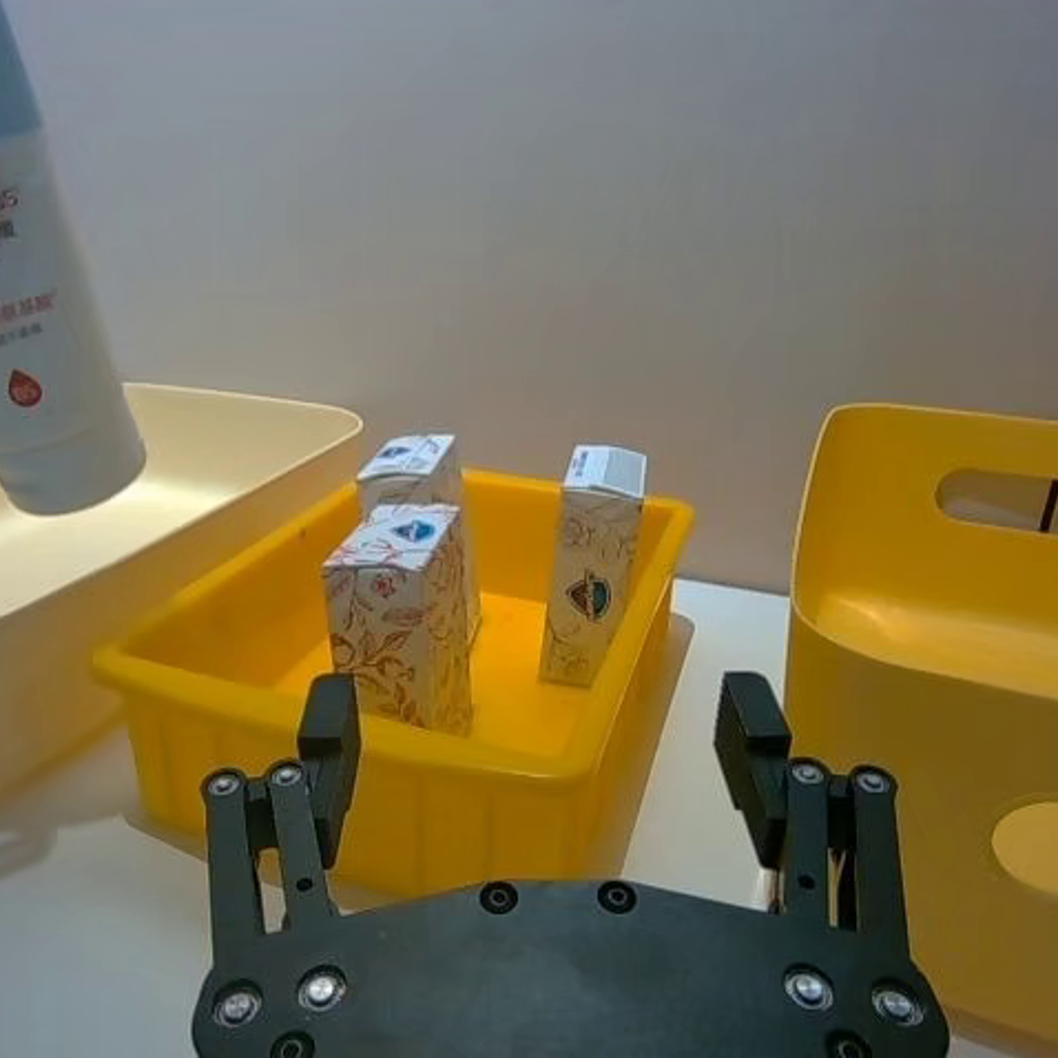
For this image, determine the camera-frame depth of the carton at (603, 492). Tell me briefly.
Maybe 37.1 centimeters.
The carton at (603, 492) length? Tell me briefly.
Best guess, 11.1 centimeters.
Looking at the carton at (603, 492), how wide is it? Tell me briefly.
Best guess: 3.4 centimeters.
